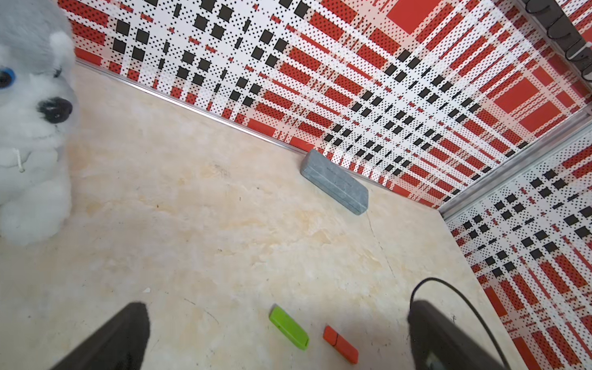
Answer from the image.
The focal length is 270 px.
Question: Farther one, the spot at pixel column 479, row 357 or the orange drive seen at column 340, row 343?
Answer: orange drive seen at column 340, row 343

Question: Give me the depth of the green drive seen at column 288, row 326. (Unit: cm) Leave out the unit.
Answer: 36.3

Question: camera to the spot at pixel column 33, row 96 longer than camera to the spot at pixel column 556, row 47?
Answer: no

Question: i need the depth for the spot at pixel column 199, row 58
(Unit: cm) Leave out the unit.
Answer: 48.3

